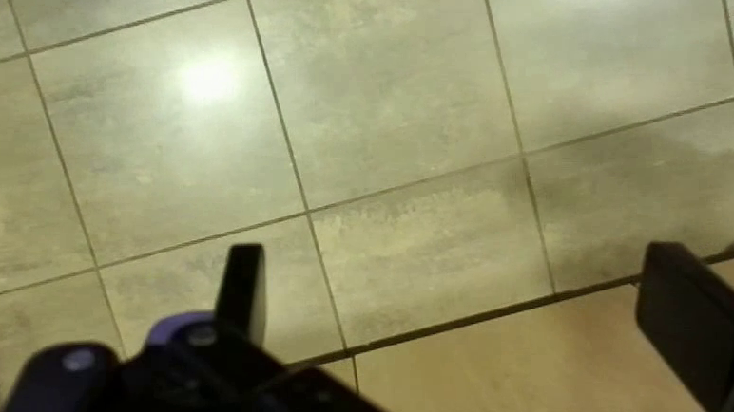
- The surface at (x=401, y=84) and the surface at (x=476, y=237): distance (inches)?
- 11 inches
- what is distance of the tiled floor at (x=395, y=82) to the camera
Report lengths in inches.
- 43 inches
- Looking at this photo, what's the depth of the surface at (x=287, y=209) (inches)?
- 44 inches
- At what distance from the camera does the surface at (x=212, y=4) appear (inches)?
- 41 inches
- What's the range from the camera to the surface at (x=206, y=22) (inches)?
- 42 inches
